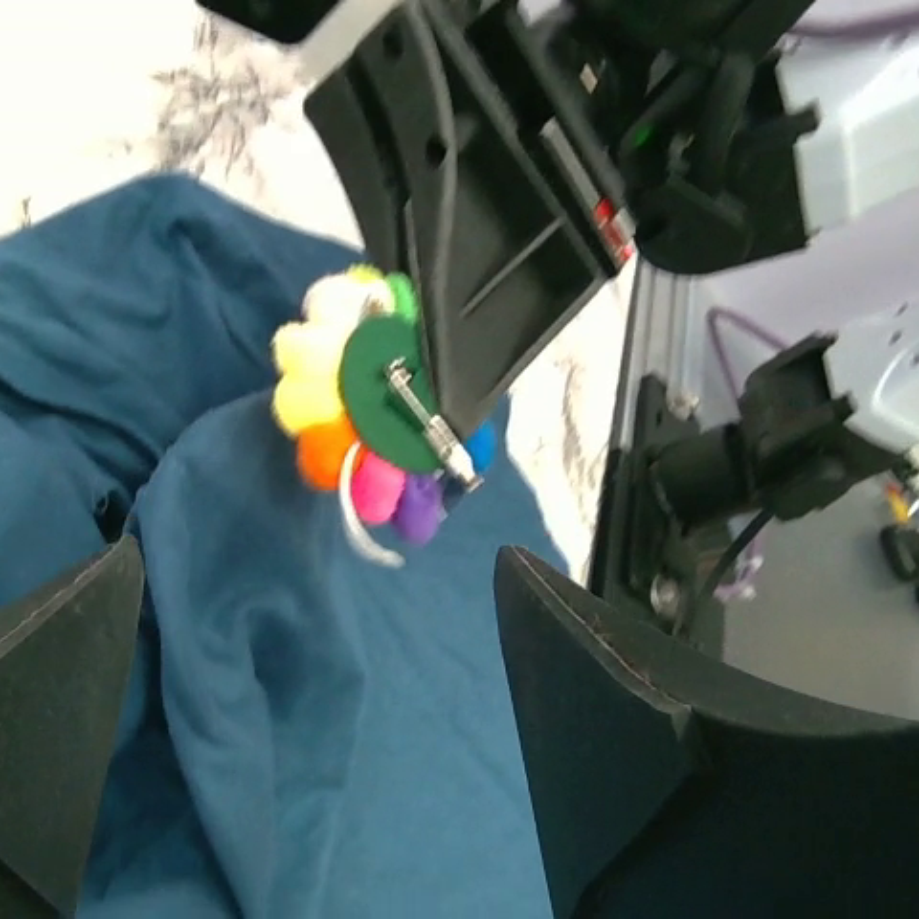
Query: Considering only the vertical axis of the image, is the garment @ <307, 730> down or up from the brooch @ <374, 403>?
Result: Down.
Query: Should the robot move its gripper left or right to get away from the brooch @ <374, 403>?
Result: Left.
